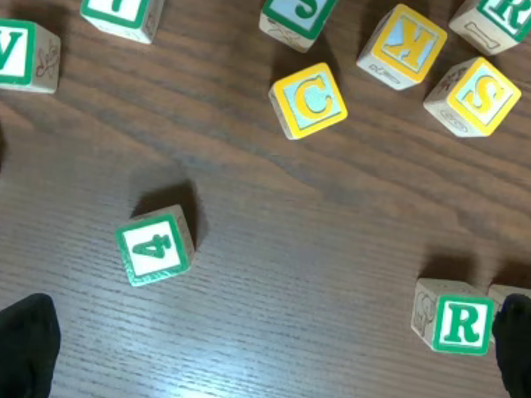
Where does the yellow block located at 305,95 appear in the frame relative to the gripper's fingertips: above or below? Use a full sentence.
In the frame, the yellow block located at 305,95 is above the gripper's fingertips.
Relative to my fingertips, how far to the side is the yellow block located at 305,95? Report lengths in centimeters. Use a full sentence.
Lining my fingers up with the yellow block located at 305,95 takes a sideways move of 1.6 centimeters to the right.
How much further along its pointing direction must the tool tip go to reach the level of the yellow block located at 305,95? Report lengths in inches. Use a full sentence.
The forward offset of the yellow block located at 305,95 from the gripper's fingertips along the gripper's pointing direction is 5.6 inches.
